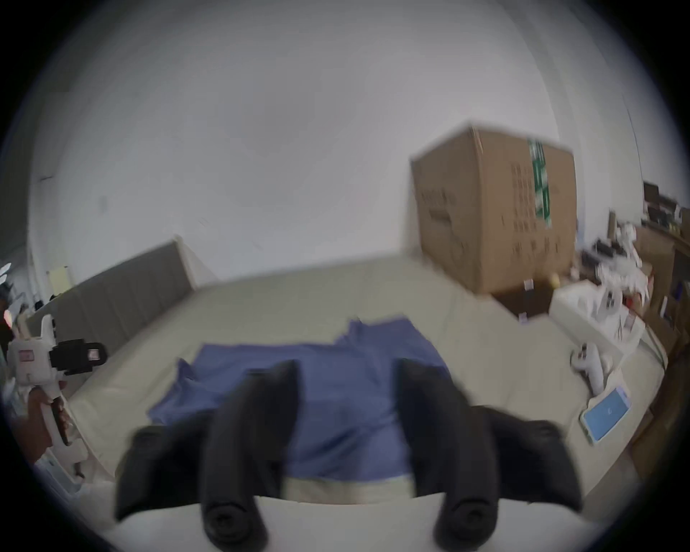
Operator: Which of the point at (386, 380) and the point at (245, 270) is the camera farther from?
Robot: the point at (245, 270)
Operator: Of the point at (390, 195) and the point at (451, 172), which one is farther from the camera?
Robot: the point at (390, 195)
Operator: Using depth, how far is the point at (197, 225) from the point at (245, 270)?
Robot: 45.4 centimeters
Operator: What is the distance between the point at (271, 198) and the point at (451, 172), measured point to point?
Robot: 89.6 centimeters
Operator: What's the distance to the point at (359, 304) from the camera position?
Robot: 64.1 centimeters
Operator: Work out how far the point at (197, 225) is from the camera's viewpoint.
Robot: 107.4 centimeters
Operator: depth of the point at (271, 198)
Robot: 103.2 centimeters
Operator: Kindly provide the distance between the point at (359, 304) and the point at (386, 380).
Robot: 31.6 centimeters
